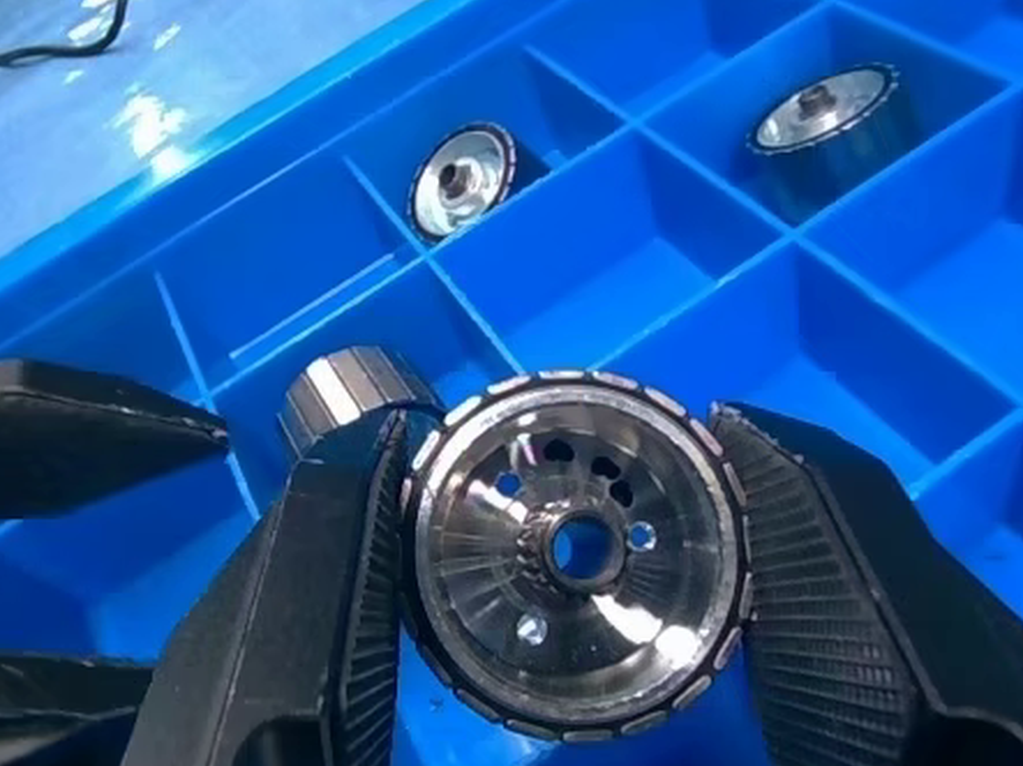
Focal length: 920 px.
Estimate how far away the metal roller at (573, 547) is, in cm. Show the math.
Real size ≈ 3.6 cm
Edge pixels: (561, 371), (587, 739)
Size in the image = sqrt((587 - 561)^2 + (739 - 371)^2) = 369 px
Distance from the camera = focal length * real size / size in the image = 920 * 3.6 / 369 = 9.0 cm
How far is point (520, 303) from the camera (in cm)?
20.4
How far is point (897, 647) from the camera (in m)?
0.062
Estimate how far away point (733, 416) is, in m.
0.096
